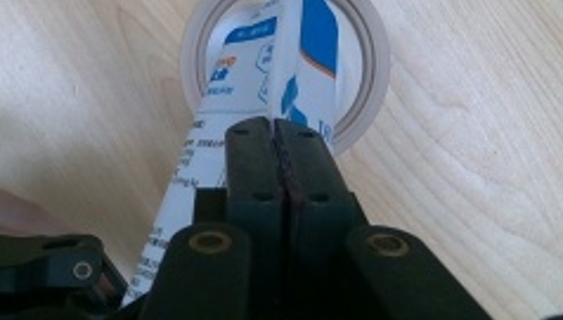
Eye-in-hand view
Tell me which of the surface at column 114, row 176 and the surface at column 240, row 162 is more distant from the lens. -> surface at column 114, row 176
I need to know which is nearer the camera, the surface at column 124, row 58 or the surface at column 67, row 252. -> surface at column 67, row 252
Give the 3D distance separating the surface at column 240, row 162 and the surface at column 124, row 58. I need it in inches. A rough figure will do. Just the number. -> 8
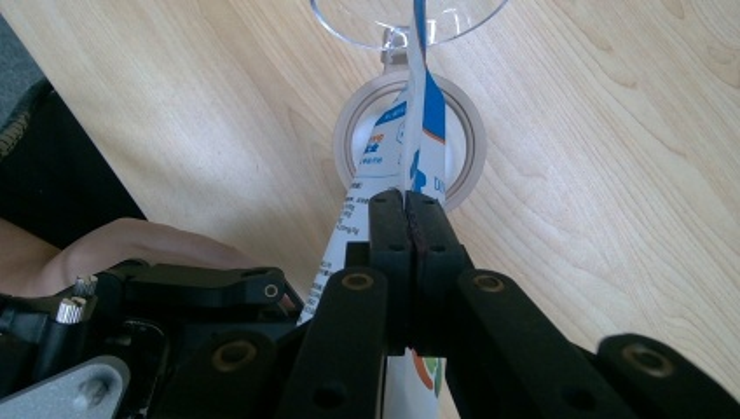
Tell me which of the surface at column 37, row 114 and the surface at column 554, row 98 is more distant from the lens. -> surface at column 37, row 114
I need to know which is nearer the camera, the surface at column 219, row 116 or the surface at column 27, row 388. -> surface at column 27, row 388
Give the 3D distance separating the surface at column 28, row 379 and the surface at column 554, row 98. I need it in inches. A rough figure will do. Just the number. -> 13
